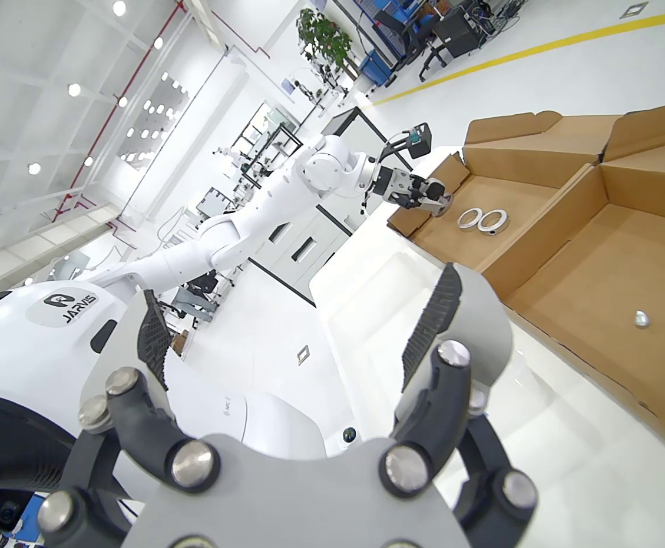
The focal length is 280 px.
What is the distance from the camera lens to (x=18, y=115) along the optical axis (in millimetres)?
3138

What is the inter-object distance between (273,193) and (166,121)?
621.7 cm

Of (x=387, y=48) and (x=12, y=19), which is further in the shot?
(x=387, y=48)

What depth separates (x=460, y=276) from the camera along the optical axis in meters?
0.101

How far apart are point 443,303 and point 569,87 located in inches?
90.69

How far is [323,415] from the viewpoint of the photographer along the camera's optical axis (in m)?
1.579

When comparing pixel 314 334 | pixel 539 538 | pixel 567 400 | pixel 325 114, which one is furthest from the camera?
pixel 325 114

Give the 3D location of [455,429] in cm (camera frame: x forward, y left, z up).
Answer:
(6.5, -2.7, -3.5)

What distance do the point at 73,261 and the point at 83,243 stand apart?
1.400ft

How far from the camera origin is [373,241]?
0.827m

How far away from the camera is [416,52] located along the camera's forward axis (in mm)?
3954

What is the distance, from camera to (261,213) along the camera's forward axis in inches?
22.92

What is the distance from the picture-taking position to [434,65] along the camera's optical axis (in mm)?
3731

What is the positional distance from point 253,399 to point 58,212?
23.344 feet

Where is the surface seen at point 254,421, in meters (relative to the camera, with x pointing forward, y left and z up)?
(0.475, 0.139, -0.256)

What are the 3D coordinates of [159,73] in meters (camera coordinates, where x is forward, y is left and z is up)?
(4.836, 3.235, 3.759)

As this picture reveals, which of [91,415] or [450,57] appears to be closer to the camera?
[91,415]

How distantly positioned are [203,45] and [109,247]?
4334 mm

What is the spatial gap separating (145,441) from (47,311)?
0.422 metres

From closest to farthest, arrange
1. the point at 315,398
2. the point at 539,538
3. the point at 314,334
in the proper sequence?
the point at 539,538
the point at 315,398
the point at 314,334

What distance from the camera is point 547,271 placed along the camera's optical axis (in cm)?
41.0

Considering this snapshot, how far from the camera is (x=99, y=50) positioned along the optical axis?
11.987 ft

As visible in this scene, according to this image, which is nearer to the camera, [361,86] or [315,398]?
[315,398]
